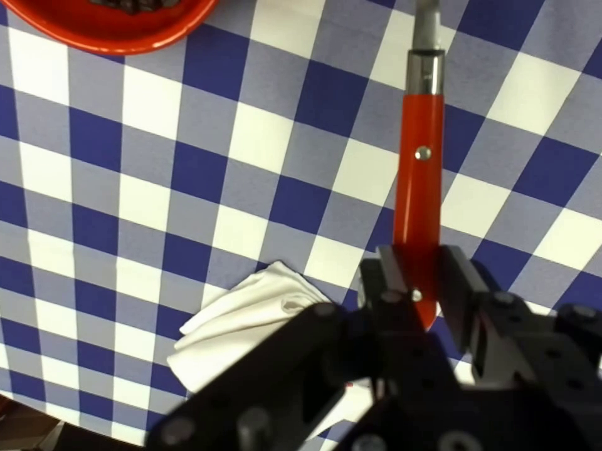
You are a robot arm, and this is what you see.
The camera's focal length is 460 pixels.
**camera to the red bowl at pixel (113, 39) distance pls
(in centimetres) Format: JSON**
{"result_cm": 26.5}

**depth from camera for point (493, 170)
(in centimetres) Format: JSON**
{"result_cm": 31.5}

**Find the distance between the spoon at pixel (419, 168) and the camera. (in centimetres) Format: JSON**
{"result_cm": 15.8}

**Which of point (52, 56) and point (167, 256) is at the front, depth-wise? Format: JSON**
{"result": "point (52, 56)"}

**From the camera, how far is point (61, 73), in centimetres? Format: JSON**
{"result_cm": 33.7}

